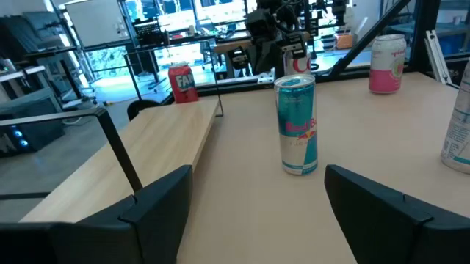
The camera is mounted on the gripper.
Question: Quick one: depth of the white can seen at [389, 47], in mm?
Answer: 499 mm or so.

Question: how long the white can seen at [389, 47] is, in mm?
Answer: It measures roughly 123 mm.

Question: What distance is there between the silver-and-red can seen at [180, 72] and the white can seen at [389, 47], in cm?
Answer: 48.1 cm or so.

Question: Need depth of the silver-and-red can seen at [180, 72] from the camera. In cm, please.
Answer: Roughly 60.8 cm.

